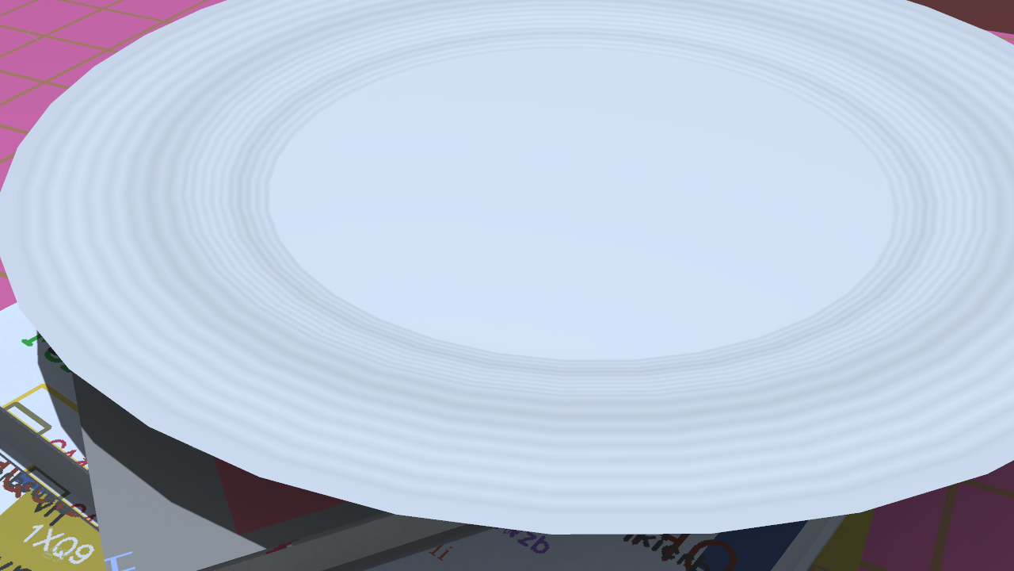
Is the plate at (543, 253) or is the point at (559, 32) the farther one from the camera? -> the point at (559, 32)
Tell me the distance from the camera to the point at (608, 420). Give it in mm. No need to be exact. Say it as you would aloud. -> one hundred fifty-three millimetres
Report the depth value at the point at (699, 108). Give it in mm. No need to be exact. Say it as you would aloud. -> two hundred fifty millimetres
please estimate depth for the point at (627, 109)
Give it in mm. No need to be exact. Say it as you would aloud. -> two hundred forty-nine millimetres
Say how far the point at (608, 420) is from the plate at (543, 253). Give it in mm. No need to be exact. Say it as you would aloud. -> fifty-four millimetres
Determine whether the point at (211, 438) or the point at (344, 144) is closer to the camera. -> the point at (211, 438)
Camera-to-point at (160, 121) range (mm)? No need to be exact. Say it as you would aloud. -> two hundred twenty-eight millimetres
